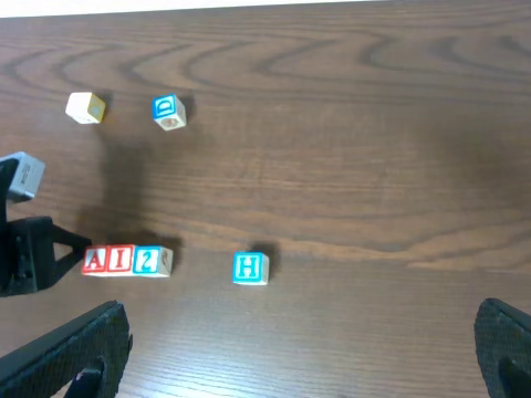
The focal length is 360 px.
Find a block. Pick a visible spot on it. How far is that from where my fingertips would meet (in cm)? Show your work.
Where the fingertips would meet: pixel (295, 329), depth ≈ 9.5 cm
Block: pixel (84, 105), depth ≈ 45.3 cm
Ahead = object depth − fingertip depth = 45.3 − 9.5 = 35.8 cm
Right of the fingertips ≈ -26.9 cm
Down from the fingertips ≈ -15.2 cm
Straight-line distance = √(ahead² + right² + down²) = √(35.8² + (-26.9)² + (-15.2)²) = 47.3 cm
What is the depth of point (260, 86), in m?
0.461
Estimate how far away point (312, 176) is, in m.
0.414
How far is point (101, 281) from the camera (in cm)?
41.3
